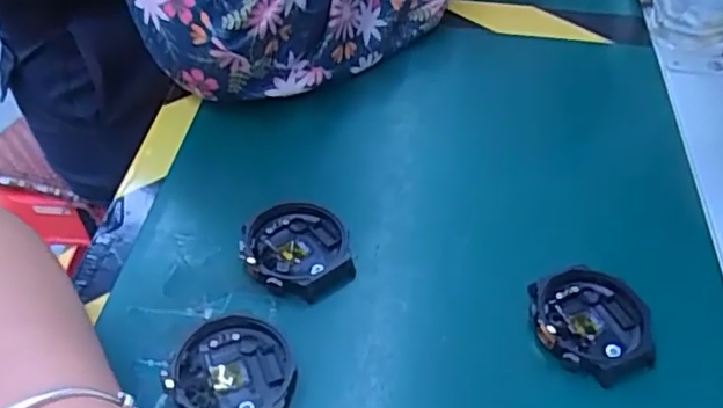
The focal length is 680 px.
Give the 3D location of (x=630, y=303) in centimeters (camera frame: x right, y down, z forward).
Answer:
(11.9, 4.4, 30.3)

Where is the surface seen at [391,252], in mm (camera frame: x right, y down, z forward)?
(14, 23, 330)

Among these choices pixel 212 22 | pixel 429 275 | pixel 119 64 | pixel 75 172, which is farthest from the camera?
pixel 75 172

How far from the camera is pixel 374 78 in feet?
1.419

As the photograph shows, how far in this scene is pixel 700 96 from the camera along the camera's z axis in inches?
16.91

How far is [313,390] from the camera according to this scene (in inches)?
11.01

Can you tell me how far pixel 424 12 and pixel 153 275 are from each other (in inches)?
9.99

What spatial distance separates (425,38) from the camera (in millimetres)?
465

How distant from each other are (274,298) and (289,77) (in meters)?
0.149

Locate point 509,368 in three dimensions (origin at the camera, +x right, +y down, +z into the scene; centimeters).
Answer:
(6.3, 7.0, 29.3)

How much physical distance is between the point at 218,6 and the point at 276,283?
0.501 feet

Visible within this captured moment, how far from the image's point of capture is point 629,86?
17.92 inches

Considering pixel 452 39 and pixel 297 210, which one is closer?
pixel 297 210

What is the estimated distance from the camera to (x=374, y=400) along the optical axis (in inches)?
10.93

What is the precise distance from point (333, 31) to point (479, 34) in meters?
0.126

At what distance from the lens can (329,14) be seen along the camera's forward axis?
0.393 m

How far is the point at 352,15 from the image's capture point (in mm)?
410

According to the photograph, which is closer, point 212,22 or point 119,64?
point 212,22

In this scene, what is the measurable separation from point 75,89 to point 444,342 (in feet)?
1.535

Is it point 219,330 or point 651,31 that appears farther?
point 651,31

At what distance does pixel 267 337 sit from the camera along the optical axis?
291 mm

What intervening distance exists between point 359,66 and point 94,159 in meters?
0.358

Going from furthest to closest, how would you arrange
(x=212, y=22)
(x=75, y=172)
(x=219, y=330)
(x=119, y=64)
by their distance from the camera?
(x=75, y=172)
(x=119, y=64)
(x=212, y=22)
(x=219, y=330)
